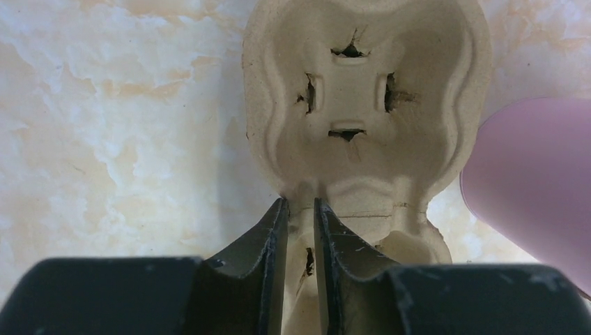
If you measured straight from the brown pulp cup carrier at pixel (363, 91) to the point at (407, 87) with a ruler, what would you get? (Unit: centimetres)

approximately 2.3 cm

Camera-to-point at (550, 36) range? (Unit: centimetres)

approximately 20.2 cm

How far from the camera would you say the brown pulp cup carrier at pixel (363, 91) is? (Unit: centimetres)

approximately 16.6 cm

What is the distance between the camera and the point at (97, 235)? (Unit: centimetres)

approximately 22.6 cm

